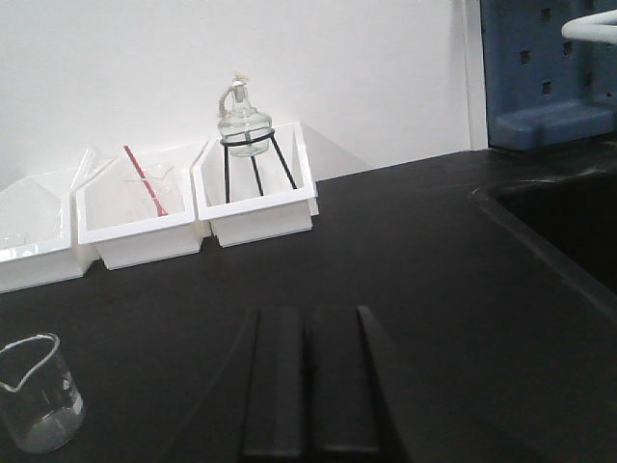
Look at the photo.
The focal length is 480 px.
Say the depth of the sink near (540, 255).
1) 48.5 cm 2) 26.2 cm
1) 48.5 cm
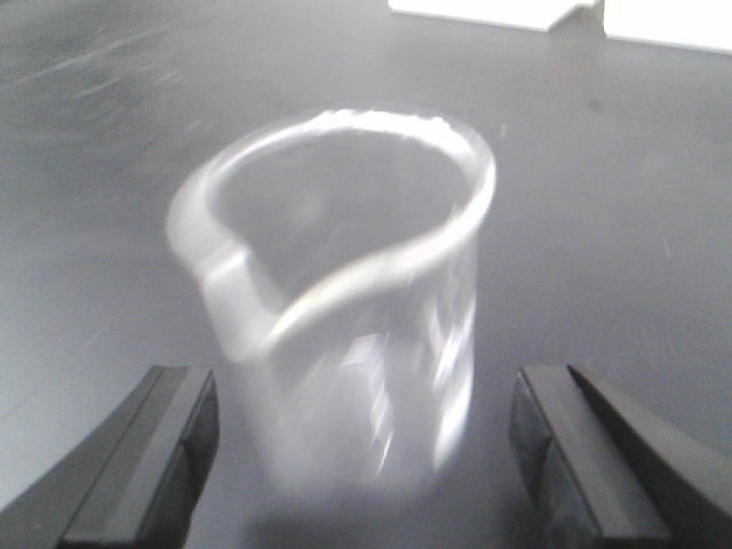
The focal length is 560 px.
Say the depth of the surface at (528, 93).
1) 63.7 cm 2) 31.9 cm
2) 31.9 cm
